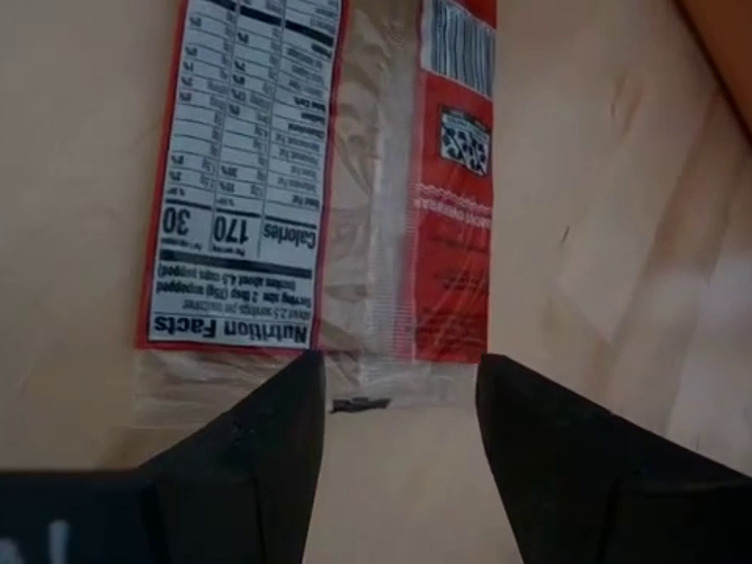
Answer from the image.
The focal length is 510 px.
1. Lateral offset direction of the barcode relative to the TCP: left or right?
Right
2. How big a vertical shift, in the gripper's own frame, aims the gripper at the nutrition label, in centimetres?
3.5cm up
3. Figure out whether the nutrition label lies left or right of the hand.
Left
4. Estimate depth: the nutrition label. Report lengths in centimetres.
12.4cm
